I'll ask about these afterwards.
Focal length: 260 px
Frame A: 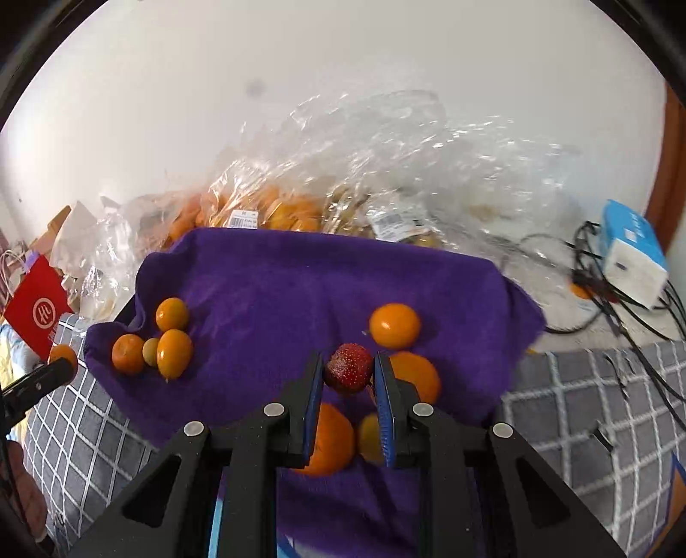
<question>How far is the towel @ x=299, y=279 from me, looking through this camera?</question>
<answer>23.8 centimeters</answer>
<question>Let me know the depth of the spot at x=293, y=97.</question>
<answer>26.7 centimeters</answer>
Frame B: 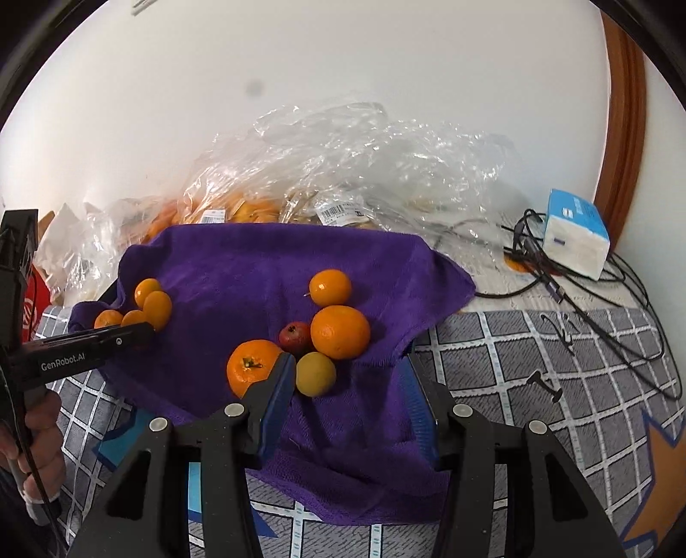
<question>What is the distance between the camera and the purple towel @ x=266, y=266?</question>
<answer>26.2 centimeters</answer>
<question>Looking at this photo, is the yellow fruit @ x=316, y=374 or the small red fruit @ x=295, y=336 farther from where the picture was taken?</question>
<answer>the small red fruit</answer>
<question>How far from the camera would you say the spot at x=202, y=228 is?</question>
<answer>28.6 centimeters</answer>
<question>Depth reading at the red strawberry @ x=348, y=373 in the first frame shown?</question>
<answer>10.9 centimeters</answer>
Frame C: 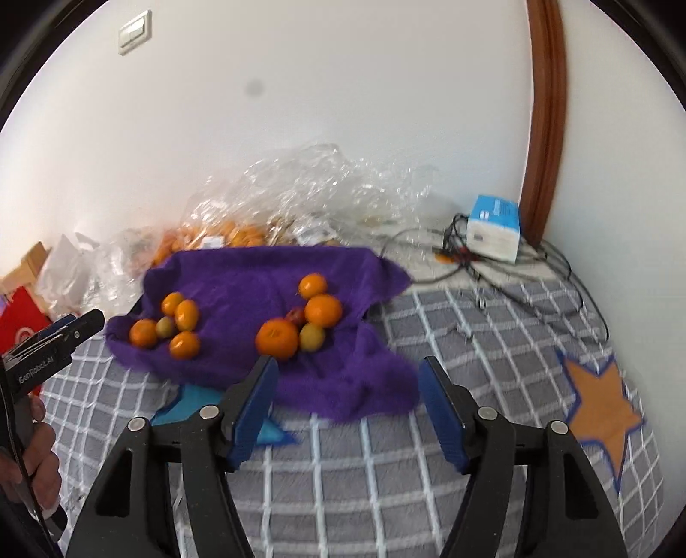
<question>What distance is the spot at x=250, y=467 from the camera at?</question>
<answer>18.0 centimeters</answer>
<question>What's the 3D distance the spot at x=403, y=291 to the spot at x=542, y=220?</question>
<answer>40.9 centimeters</answer>
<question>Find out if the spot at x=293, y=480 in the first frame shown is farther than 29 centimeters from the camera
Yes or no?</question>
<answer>no</answer>
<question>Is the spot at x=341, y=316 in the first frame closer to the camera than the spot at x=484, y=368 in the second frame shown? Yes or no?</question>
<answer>no</answer>
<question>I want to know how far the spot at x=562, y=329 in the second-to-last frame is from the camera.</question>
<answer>17.6 centimeters</answer>
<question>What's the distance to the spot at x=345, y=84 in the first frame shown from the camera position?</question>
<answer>24.6 centimeters</answer>
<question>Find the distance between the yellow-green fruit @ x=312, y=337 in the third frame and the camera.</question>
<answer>25.9 centimeters</answer>
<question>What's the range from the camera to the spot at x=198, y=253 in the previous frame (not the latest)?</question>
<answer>28.8 centimeters</answer>
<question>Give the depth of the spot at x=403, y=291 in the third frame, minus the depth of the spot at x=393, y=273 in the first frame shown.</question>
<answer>11.9 centimeters</answer>
